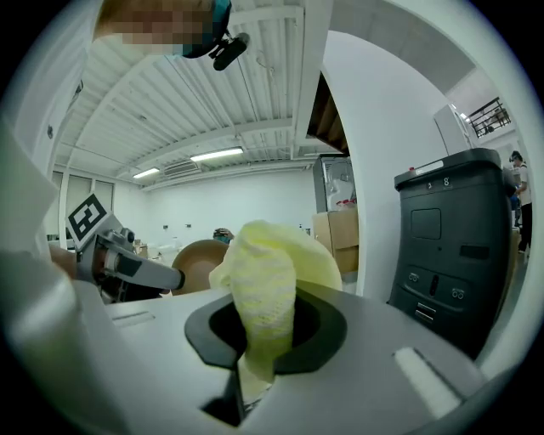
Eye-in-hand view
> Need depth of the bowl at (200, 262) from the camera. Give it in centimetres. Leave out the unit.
17.3
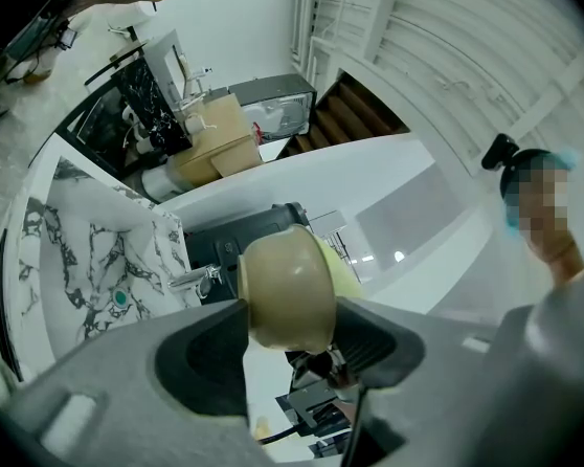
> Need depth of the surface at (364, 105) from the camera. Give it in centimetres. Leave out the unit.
154.6
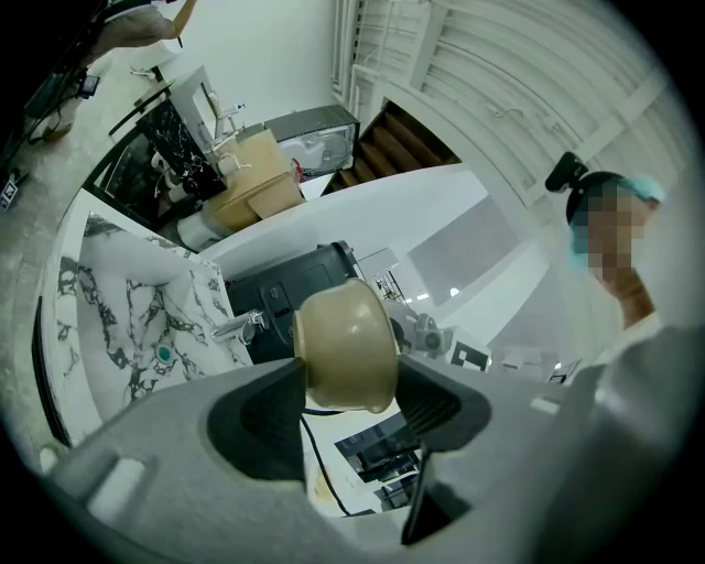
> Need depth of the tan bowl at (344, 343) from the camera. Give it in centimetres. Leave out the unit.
8.6
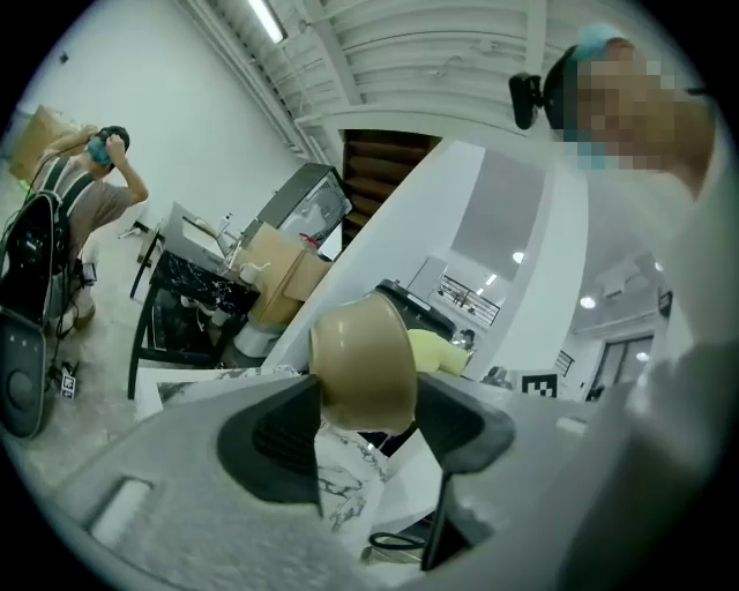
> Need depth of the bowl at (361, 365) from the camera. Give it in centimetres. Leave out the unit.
10.3
